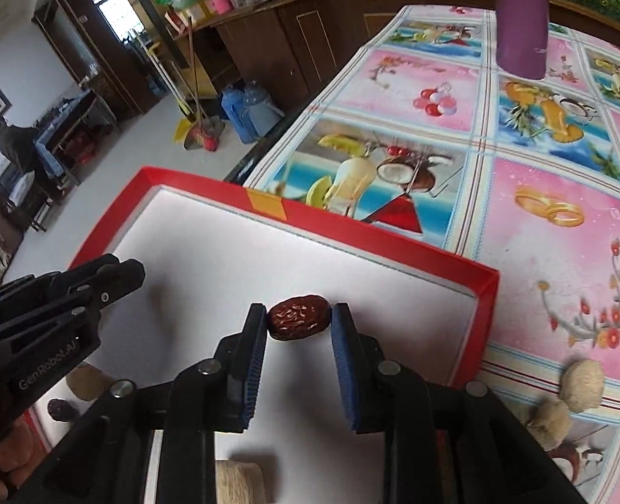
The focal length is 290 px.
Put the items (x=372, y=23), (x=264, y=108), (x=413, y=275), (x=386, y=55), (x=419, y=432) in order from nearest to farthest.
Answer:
1. (x=419, y=432)
2. (x=413, y=275)
3. (x=386, y=55)
4. (x=372, y=23)
5. (x=264, y=108)

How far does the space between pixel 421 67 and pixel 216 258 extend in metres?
0.28

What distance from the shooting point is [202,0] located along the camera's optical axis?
112.8 cm

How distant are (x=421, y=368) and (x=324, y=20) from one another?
139.4 centimetres

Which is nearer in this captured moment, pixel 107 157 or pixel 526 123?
pixel 526 123

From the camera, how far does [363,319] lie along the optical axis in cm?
13.7

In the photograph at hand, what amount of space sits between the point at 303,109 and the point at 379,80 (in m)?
0.08

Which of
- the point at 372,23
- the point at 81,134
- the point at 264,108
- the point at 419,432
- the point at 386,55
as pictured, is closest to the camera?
the point at 419,432

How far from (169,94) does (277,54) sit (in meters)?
2.50

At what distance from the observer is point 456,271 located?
0.388 ft

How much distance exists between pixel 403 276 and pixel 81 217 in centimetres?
278.6

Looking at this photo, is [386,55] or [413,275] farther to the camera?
[386,55]

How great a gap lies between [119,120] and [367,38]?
11.640ft

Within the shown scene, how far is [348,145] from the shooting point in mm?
209

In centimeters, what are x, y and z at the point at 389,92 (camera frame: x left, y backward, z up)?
(-7.5, -23.4, 14.6)

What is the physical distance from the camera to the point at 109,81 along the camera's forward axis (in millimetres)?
2452

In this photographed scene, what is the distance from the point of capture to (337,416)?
116 mm

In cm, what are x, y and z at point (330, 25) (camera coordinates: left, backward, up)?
(-10.6, -102.6, 101.5)

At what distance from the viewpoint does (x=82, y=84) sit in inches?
108.72

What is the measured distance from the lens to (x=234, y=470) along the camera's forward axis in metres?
0.09

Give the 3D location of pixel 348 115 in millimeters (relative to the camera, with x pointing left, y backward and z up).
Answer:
(-33, -227, 115)

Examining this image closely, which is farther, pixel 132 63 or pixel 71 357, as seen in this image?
pixel 132 63

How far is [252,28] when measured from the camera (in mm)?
1062
